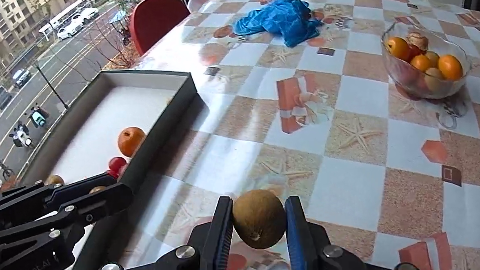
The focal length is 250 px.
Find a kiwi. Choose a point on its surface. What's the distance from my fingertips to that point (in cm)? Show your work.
Where the fingertips would meet: pixel (259, 210), depth ≈ 12.9 cm
Kiwi: pixel (260, 217), depth ≈ 10.9 cm
Forward = object depth − fingertip depth = 10.9 − 12.9 = -2.0 cm
Right of the fingertips ≈ 0.0 cm
Down from the fingertips ≈ -0.3 cm
Straight-line distance = √(forward² + right² + down²) = √((-2.0)² + 0.0² + (-0.3)²) = 2.0 cm
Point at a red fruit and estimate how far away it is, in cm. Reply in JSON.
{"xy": [117, 162], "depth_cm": 25.7}
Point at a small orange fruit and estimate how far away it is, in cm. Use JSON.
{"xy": [450, 68], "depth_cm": 21.9}
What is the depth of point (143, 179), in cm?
26.2
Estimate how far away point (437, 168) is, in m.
0.202
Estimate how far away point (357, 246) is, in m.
0.179
